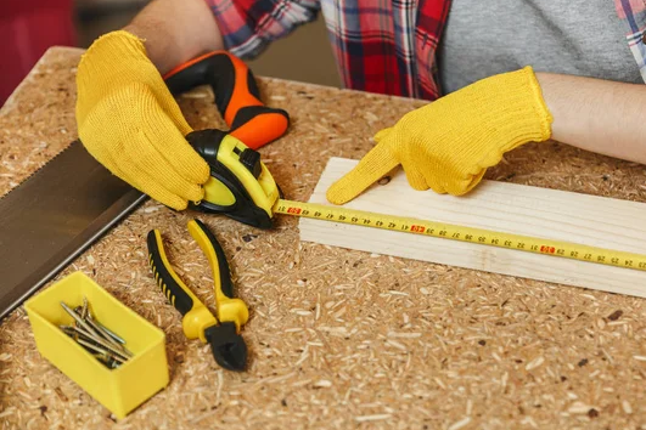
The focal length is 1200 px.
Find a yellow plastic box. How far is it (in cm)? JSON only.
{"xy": [83, 362], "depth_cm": 83.7}
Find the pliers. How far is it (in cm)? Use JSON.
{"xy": [194, 305], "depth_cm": 90.1}
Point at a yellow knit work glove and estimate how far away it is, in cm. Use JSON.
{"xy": [454, 137], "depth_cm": 98.1}
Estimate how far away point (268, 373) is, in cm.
87.3
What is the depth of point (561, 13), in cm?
109.6
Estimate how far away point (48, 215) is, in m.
0.990
